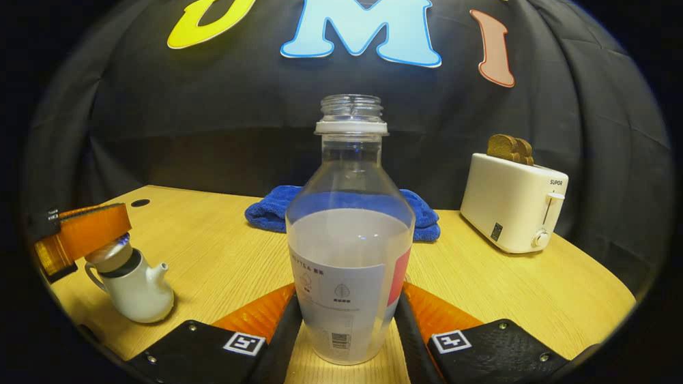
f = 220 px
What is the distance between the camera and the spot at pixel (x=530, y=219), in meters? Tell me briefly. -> The depth of the spot at pixel (x=530, y=219) is 0.220 meters.
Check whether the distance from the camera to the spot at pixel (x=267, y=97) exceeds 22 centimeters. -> Yep.
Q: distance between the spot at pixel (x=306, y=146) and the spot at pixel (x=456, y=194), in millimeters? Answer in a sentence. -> Measured in 3D, the distance from the spot at pixel (x=306, y=146) to the spot at pixel (x=456, y=194) is 365 millimeters.
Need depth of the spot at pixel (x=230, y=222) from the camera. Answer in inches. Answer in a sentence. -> Seen from the camera, the spot at pixel (x=230, y=222) lies at a depth of 13.2 inches.
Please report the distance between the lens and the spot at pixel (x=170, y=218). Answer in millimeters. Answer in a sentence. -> The estimated depth of the spot at pixel (x=170, y=218) from the camera is 316 millimeters.
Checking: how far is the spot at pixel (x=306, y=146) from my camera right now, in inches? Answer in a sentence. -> The range from the camera to the spot at pixel (x=306, y=146) is 16.6 inches.
